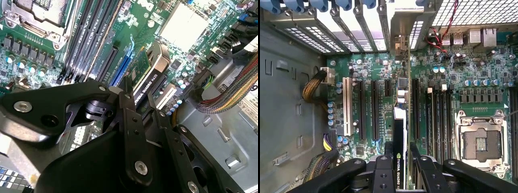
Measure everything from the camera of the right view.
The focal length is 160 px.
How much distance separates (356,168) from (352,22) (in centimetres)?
12.7

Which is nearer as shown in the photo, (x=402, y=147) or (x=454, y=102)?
(x=402, y=147)

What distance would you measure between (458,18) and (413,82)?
0.096 meters

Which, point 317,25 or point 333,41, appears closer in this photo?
point 317,25

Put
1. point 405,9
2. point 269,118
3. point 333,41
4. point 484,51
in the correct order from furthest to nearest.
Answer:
point 484,51
point 333,41
point 269,118
point 405,9

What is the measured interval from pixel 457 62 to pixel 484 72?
42 millimetres

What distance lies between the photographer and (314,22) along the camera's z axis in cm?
14.2

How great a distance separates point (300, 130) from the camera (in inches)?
7.49

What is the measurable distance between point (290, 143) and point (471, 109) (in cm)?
24.0

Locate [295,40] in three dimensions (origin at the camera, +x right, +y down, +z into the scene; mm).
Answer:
(-108, -66, 182)

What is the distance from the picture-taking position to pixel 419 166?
103mm

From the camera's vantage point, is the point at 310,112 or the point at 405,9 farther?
the point at 310,112

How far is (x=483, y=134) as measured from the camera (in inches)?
9.17

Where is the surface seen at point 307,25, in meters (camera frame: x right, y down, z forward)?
(-0.077, -0.068, 0.147)

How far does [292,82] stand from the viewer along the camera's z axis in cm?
17.8

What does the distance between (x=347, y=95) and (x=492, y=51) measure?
217 millimetres

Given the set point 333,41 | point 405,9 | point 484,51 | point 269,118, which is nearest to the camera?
point 405,9

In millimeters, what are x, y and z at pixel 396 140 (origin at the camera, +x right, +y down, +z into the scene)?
(6, 37, 140)

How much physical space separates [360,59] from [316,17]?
0.352 feet

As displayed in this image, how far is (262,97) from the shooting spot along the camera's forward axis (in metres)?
0.137

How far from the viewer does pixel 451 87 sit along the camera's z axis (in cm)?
21.7

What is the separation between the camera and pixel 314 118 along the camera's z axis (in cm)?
22.0

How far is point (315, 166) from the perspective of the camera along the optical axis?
168 mm
